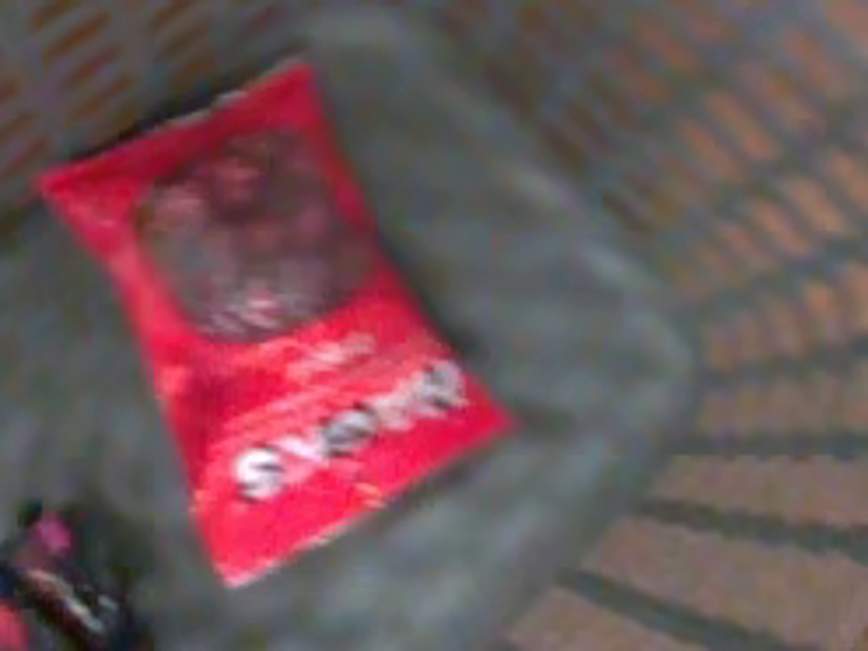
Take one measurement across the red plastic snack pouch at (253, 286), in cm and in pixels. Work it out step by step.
Physical span ≈ 16.1 cm
Endpoints: (169, 126), (371, 510)
Span in the image = √((371 - 169)² + (510 - 126)²) = 434 px
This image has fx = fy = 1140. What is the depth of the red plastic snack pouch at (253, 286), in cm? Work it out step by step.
Distance from the camera = focal length × physical span / span in the image = 1140 × 16.1 / 434 = 42.3 cm
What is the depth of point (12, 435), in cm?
41.9
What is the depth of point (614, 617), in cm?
34.8
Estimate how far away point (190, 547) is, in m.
0.413
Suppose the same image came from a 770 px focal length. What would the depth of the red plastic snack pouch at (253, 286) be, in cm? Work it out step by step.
Distance from the camera = focal length × physical span / span in the image = 770 × 16.1 / 434 = 28.6 cm
